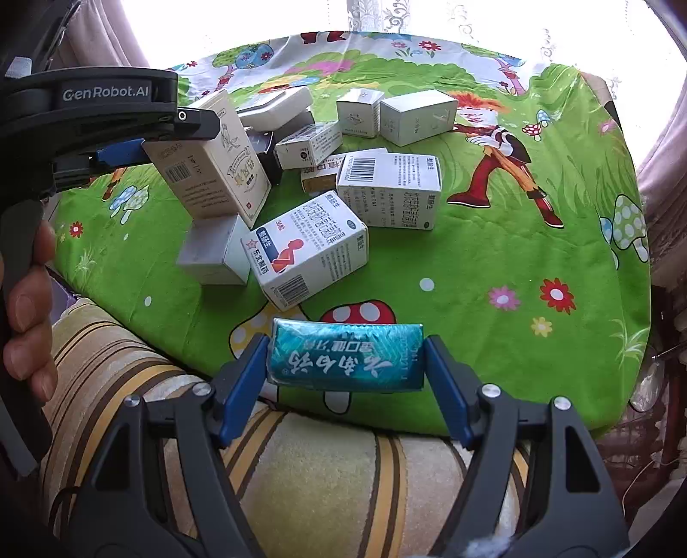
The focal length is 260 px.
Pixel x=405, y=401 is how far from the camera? Close to 0.133m.
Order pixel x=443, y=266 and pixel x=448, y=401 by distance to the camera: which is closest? That would be pixel x=448, y=401.
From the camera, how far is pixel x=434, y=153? Maybe 0.235m.
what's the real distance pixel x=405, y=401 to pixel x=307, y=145 The distance is about 0.190m.
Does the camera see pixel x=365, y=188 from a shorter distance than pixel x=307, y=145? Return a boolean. True
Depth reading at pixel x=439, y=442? Estimated at 0.117m.
